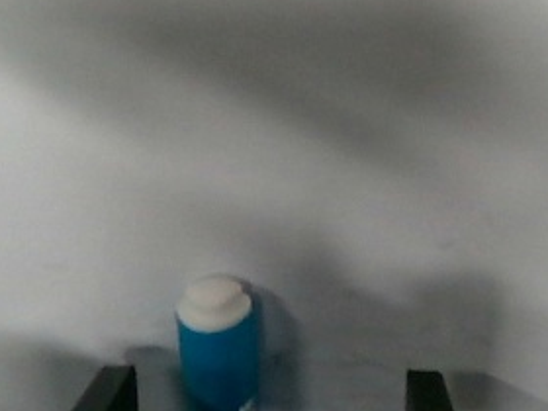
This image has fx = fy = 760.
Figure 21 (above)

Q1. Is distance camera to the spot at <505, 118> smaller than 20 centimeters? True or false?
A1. True.

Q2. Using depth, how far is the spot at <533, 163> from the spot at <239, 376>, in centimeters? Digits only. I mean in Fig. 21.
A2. 7

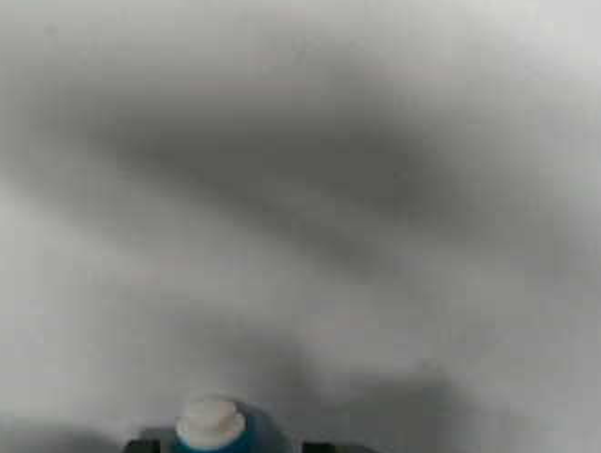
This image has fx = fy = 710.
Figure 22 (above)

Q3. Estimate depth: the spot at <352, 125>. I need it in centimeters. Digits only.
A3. 14

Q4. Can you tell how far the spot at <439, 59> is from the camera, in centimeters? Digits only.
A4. 14

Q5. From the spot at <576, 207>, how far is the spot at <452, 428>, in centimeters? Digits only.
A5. 6

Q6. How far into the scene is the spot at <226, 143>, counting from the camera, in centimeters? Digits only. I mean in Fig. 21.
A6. 15

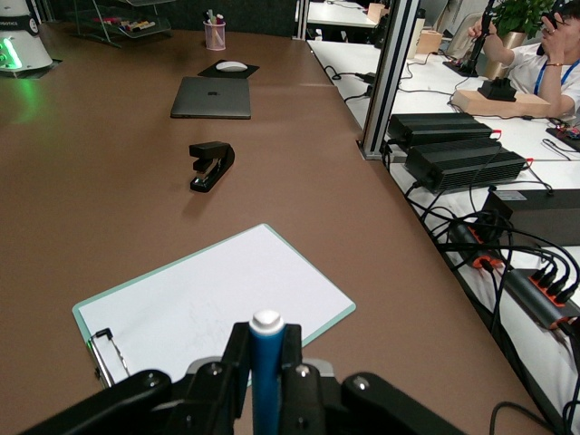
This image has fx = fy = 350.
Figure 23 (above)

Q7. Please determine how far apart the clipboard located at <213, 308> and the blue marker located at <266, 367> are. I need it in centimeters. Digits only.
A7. 33

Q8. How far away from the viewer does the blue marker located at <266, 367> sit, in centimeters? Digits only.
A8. 15

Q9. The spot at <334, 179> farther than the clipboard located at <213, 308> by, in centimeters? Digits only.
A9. 29

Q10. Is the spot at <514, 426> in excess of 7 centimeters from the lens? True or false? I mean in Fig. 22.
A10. True.

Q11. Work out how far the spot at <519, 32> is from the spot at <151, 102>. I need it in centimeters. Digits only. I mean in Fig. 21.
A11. 7

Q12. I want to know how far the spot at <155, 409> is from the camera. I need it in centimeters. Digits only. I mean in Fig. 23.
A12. 10

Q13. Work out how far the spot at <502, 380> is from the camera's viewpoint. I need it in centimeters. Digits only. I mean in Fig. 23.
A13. 42

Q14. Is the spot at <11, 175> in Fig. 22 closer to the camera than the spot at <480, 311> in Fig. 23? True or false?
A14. True.

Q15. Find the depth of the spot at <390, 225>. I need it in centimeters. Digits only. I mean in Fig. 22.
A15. 15

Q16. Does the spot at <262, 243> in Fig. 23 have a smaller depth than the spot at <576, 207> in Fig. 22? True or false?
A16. False.

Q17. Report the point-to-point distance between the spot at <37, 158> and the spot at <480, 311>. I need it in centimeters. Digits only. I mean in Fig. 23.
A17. 87

